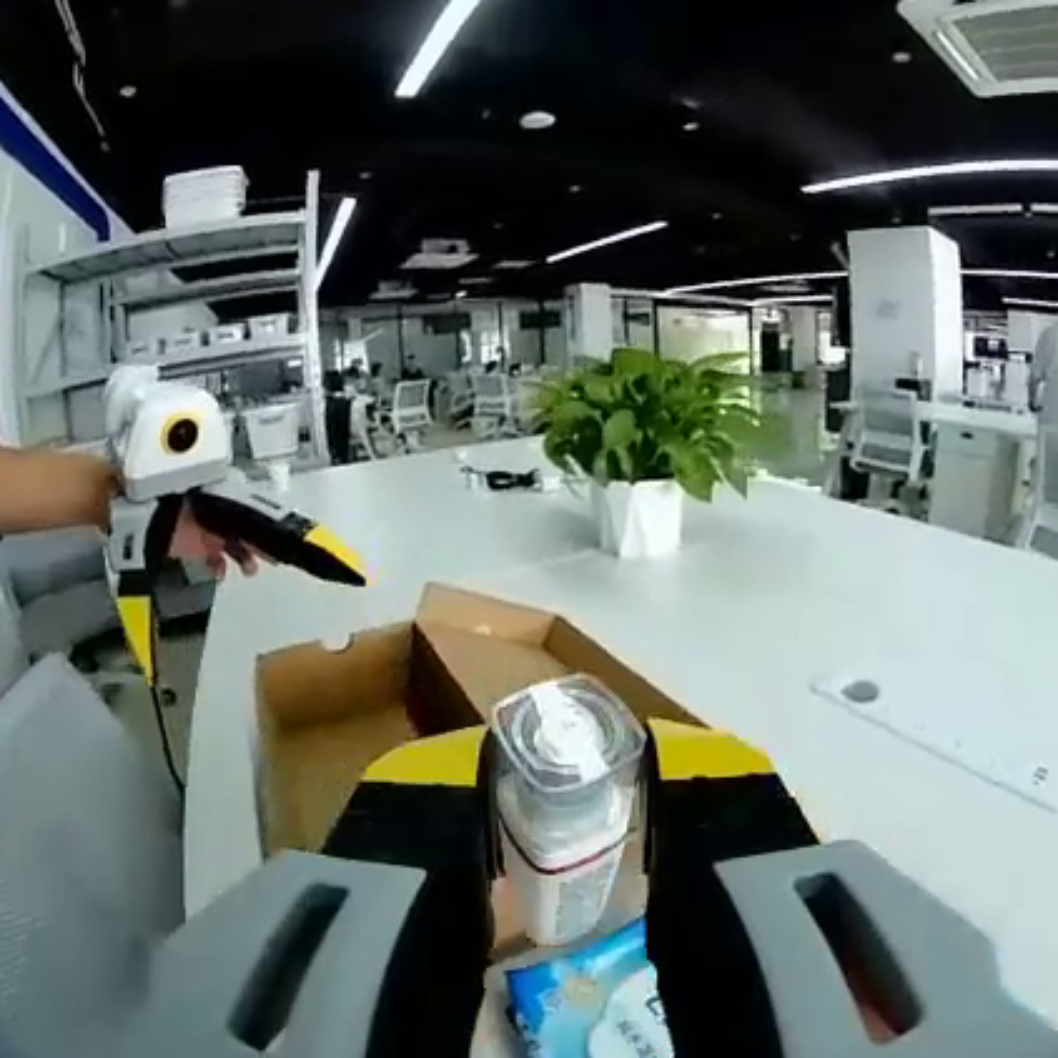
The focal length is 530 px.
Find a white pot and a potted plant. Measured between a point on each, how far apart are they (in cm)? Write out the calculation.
White pot: at (635, 512), depth: about 79.1 cm
Potted plant: at (648, 424), depth: about 74.9 cm
Difference across the image: about 12.8 cm
Depth difference = 79.1 - 74.9 = 4.2 cm
Total distance = sqrt(difference across the image^2 + depth difference^2) = sqrt(12.8^2 + 4.2^2) = 13.5 cm
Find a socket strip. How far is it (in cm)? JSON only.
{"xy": [953, 745], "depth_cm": 33.7}
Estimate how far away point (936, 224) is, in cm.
410.6
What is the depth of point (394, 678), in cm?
45.7
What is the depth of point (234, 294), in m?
3.150
